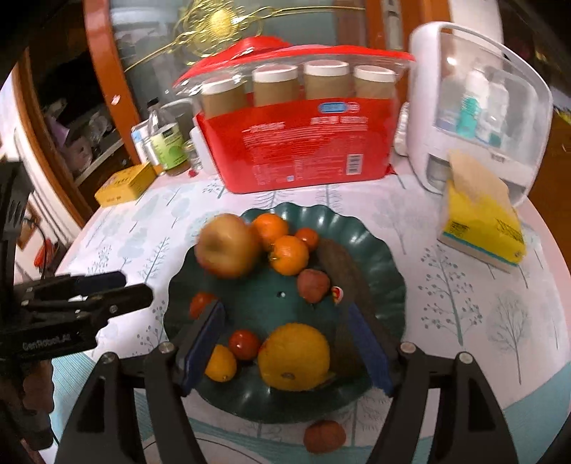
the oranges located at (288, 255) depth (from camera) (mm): 207
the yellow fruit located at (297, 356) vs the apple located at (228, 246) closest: yellow fruit
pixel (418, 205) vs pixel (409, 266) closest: pixel (409, 266)
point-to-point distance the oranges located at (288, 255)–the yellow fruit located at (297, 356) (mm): 99
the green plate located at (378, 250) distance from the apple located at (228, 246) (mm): 153
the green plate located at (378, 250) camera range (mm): 214
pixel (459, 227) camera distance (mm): 199
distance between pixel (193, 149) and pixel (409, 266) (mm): 456
